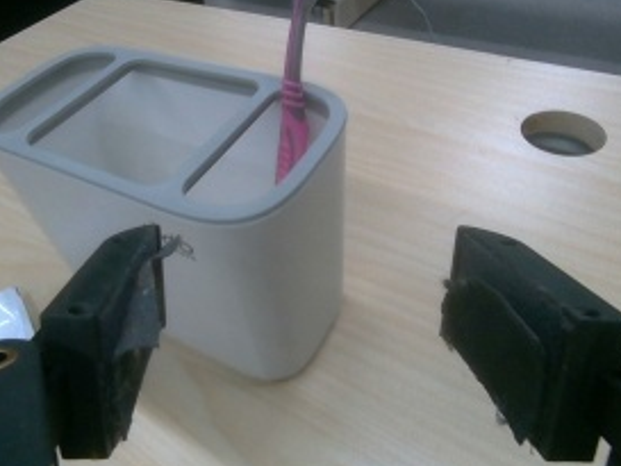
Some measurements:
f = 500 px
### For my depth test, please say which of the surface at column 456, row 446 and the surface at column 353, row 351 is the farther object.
the surface at column 353, row 351

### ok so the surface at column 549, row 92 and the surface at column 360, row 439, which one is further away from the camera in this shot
the surface at column 549, row 92

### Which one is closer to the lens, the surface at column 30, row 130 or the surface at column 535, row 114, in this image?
the surface at column 30, row 130

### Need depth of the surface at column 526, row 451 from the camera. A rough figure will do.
about 20 cm

